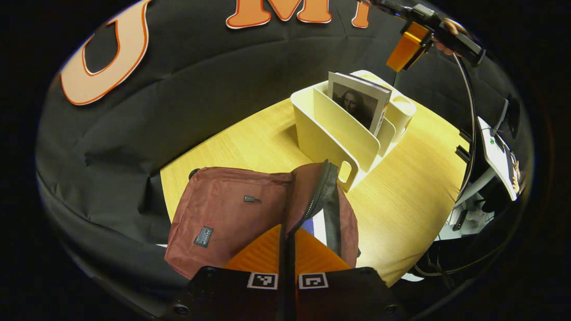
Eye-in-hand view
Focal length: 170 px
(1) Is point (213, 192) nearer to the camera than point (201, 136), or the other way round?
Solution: That's point (213, 192).
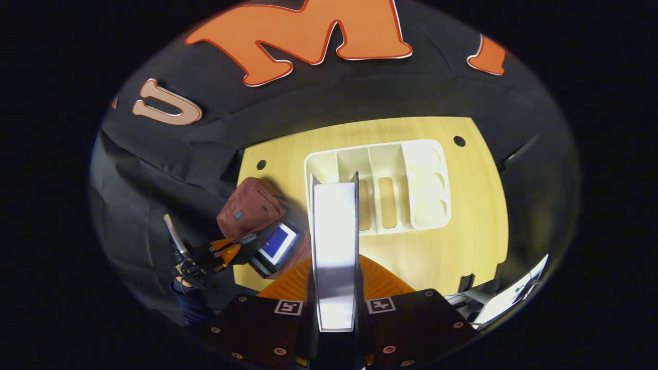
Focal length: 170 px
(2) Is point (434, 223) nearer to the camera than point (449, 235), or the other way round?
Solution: That's point (434, 223).
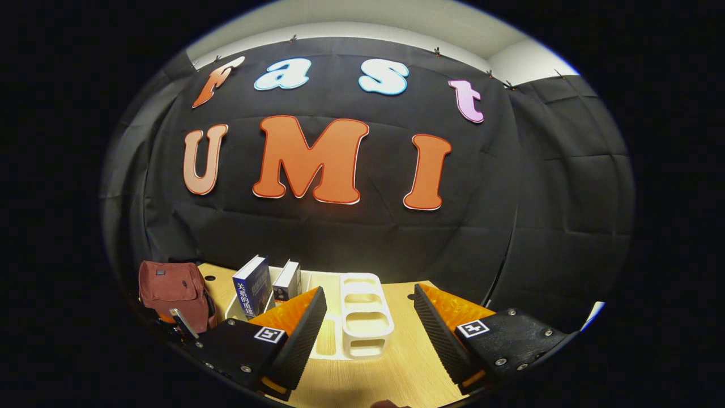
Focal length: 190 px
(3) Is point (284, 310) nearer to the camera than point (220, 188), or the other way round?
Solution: That's point (284, 310).
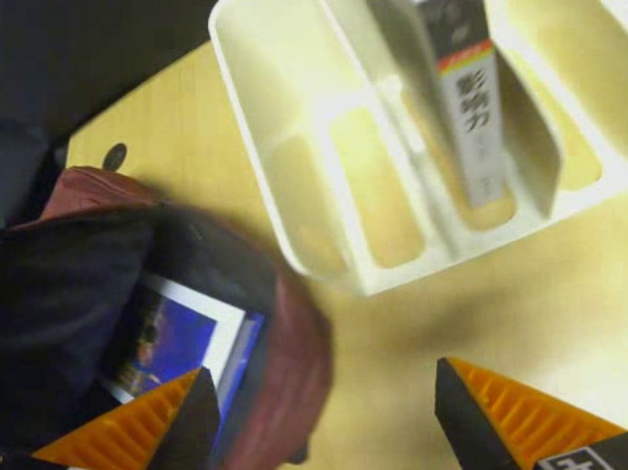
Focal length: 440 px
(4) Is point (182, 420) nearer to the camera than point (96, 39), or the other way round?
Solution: That's point (182, 420).
